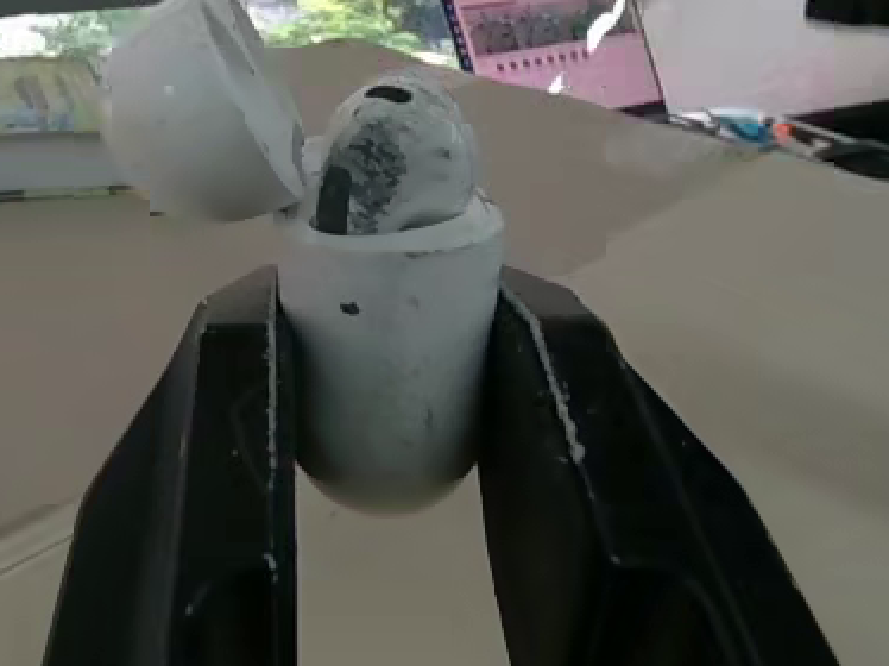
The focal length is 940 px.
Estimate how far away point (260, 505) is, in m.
0.063
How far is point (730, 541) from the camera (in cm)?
6.4
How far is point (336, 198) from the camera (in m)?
0.080
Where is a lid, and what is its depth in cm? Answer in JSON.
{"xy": [198, 117], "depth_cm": 7.8}
